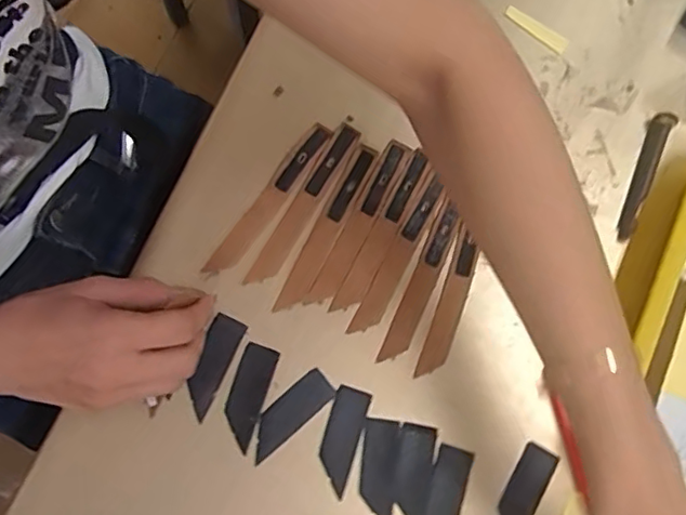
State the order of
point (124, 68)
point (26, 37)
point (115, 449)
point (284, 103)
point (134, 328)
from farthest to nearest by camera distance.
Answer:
point (124, 68), point (284, 103), point (115, 449), point (134, 328), point (26, 37)

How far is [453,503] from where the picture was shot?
0.397m

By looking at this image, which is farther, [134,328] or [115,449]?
[115,449]

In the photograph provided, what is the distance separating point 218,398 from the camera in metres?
0.402

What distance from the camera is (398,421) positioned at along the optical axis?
40.5 centimetres

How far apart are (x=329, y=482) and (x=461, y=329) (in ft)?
0.425

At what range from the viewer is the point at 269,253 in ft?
1.387

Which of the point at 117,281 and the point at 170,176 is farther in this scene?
the point at 170,176

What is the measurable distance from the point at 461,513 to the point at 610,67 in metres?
0.325

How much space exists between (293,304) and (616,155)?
25.1 cm

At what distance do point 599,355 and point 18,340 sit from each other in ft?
0.959

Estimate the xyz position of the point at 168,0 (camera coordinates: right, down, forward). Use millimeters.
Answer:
(-317, -467, 1146)

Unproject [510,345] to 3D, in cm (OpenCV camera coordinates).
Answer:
(11.1, 5.8, 41.8)

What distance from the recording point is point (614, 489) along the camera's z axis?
274 mm

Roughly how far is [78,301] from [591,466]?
27.7 cm

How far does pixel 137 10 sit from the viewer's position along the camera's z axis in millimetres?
1191

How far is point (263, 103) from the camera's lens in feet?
1.476

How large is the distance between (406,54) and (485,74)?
0.036m

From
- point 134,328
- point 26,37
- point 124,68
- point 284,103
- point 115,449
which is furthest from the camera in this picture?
point 124,68

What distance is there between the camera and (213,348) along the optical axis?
1.341 feet

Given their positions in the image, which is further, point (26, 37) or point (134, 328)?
point (134, 328)

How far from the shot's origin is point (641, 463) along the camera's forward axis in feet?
0.888

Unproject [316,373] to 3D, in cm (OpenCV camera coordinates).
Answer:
(-1.7, 7.5, 40.9)
